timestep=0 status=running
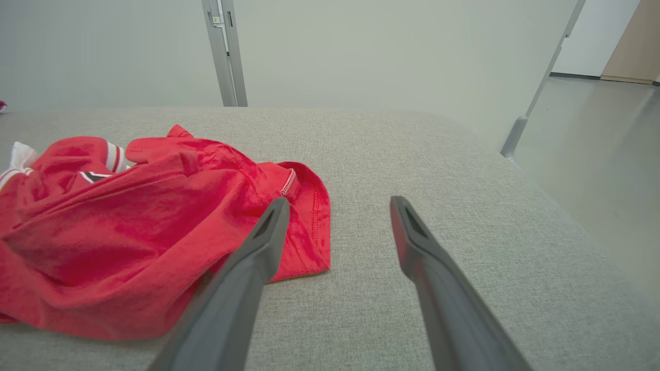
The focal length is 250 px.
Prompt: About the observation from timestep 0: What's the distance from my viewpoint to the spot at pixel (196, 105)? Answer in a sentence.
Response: Looking through the camera, the spot at pixel (196, 105) is about 77.9 cm away.

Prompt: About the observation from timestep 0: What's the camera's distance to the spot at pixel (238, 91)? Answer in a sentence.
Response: The distance between the lens and the spot at pixel (238, 91) is 78.2 cm.

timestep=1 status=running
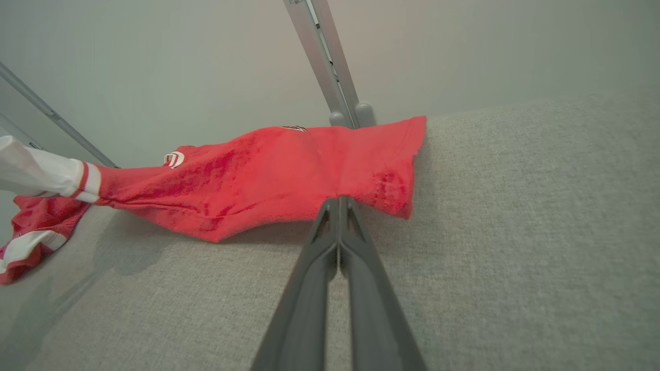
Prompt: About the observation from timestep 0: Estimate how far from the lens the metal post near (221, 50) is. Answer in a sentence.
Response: Judging by eye, the metal post near (221, 50) is 70.4 cm from the camera.

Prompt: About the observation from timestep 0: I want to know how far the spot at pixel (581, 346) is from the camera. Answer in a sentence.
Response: The distance from the camera to the spot at pixel (581, 346) is 18.3 cm.

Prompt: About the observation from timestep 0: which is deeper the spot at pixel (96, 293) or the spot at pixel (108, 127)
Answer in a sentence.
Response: Between the spot at pixel (96, 293) and the spot at pixel (108, 127), the more distant from the lens is the spot at pixel (108, 127).

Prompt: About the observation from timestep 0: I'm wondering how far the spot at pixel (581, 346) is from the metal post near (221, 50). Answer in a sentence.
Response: Measured point to point, the metal post near (221, 50) and the spot at pixel (581, 346) are 87.7 cm apart.

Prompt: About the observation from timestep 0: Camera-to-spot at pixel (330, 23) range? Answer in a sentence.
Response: Looking through the camera, the spot at pixel (330, 23) is about 68.9 cm away.

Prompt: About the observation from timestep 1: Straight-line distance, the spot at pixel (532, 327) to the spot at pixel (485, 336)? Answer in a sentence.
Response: The direct distance between the spot at pixel (532, 327) and the spot at pixel (485, 336) works out to 2.0 cm.

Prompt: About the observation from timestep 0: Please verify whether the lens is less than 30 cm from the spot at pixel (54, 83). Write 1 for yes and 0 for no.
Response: 0

